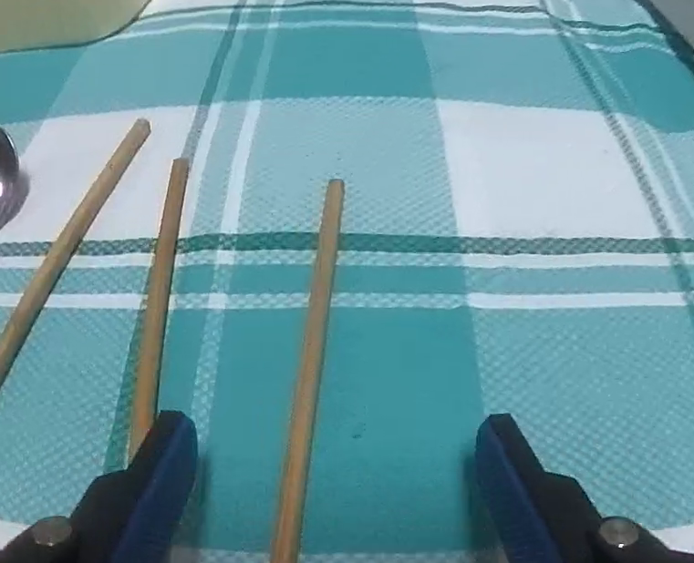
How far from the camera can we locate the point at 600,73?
24.3 centimetres

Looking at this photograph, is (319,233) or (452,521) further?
(319,233)

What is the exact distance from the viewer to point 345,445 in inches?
5.40

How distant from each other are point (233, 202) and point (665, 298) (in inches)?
5.87

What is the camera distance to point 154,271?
0.168 metres

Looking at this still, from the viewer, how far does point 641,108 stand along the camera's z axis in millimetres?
228

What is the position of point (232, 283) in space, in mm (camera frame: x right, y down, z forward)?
(-35, 1, 168)

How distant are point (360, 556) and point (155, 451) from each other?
0.054m

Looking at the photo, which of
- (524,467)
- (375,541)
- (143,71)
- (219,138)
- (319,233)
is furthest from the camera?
(143,71)

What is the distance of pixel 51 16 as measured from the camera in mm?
247

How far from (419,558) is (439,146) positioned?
0.479 feet

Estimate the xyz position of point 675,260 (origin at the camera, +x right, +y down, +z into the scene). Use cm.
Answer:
(11.5, -0.7, 17.2)

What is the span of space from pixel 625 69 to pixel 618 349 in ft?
0.565

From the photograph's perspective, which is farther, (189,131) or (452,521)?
(189,131)

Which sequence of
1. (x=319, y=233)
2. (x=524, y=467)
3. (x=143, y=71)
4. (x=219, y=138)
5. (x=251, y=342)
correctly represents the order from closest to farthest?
(x=524, y=467)
(x=251, y=342)
(x=319, y=233)
(x=219, y=138)
(x=143, y=71)

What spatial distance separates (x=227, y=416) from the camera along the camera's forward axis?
14.1cm

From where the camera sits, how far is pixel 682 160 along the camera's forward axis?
0.206 metres

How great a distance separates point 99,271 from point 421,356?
10.6 cm

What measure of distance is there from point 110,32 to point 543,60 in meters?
0.228

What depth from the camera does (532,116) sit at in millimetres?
219

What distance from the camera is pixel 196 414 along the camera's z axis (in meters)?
0.142

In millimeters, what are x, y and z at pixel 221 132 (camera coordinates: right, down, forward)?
(-49, -59, 212)

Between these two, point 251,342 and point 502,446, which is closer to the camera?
point 502,446
